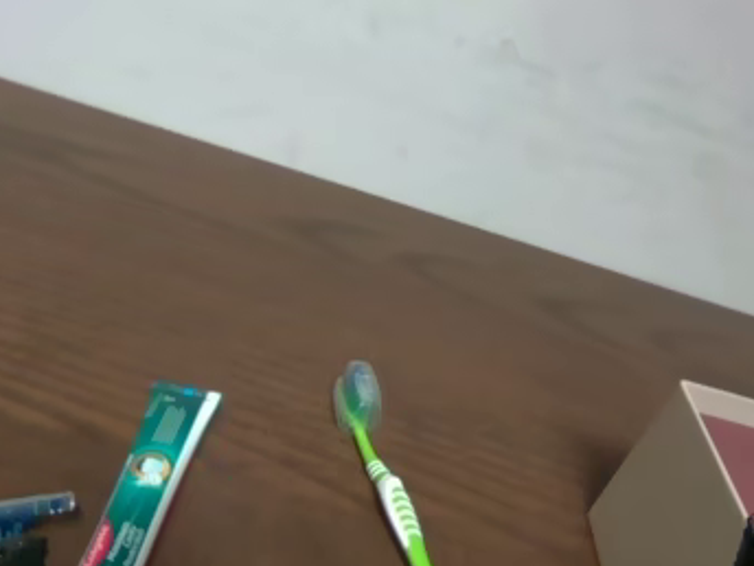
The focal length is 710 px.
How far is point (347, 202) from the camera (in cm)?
59.1
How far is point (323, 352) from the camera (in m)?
0.413
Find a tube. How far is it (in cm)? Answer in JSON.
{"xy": [180, 411], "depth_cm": 32.5}
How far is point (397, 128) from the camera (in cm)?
58.9
